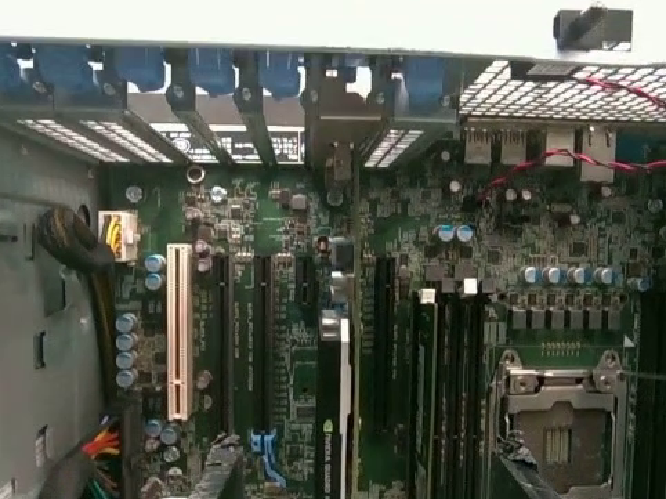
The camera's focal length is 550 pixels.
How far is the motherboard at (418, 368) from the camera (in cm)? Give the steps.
Actual size: about 26.3 cm
Edge pixels: (117, 363), (626, 373)
Apparent size = sqrt((626 - 117)^2 + (373 - 363)^2) = 509 px
Distance = focal length * actual size / apparent size = 550 * 26.3 / 509 = 28.4 cm
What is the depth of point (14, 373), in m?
0.20
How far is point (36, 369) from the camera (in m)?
0.21
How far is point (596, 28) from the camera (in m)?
0.13
